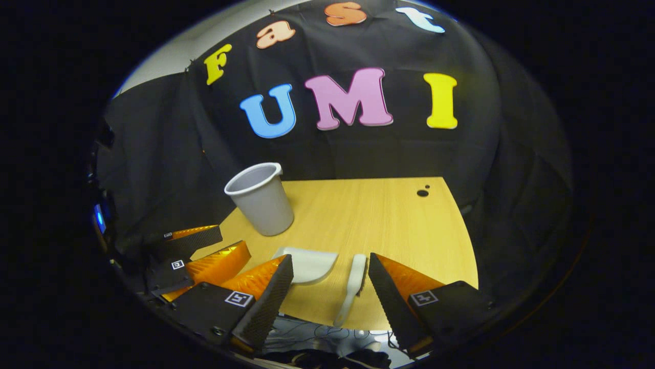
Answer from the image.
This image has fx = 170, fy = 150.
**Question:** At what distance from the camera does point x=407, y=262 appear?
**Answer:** About 39.8 centimeters.

